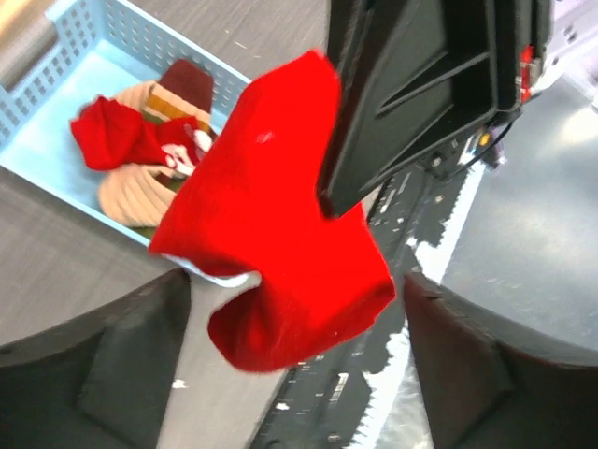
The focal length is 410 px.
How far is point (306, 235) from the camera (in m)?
0.127
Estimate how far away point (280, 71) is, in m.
0.117
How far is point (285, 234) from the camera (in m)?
0.119
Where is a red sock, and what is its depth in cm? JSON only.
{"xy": [245, 224], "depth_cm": 10.8}
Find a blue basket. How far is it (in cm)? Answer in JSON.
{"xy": [96, 47], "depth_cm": 47.7}
